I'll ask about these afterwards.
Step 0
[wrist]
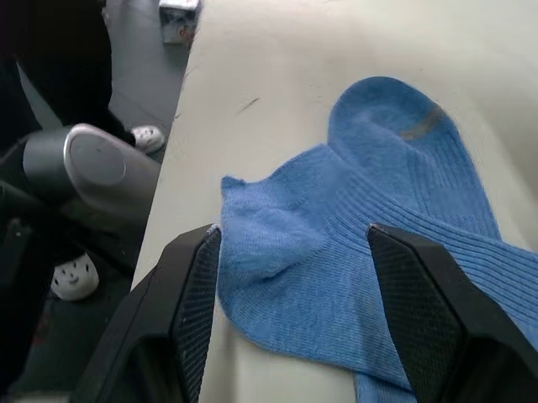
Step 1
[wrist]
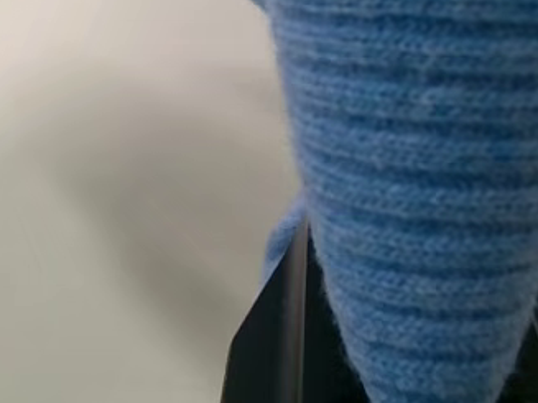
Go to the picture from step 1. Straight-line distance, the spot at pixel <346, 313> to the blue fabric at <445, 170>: 0.6in.
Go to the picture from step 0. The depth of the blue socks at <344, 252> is 5.2in.
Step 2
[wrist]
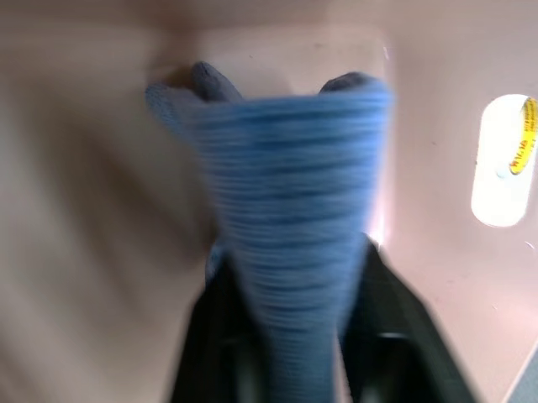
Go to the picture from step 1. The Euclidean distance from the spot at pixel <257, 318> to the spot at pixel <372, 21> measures 1.3in.
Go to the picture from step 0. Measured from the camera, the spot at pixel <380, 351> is 4.3in away.
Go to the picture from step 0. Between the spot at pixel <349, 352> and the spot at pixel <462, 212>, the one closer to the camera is the spot at pixel <349, 352>.
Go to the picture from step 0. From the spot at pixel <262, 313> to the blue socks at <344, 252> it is 1.6in.
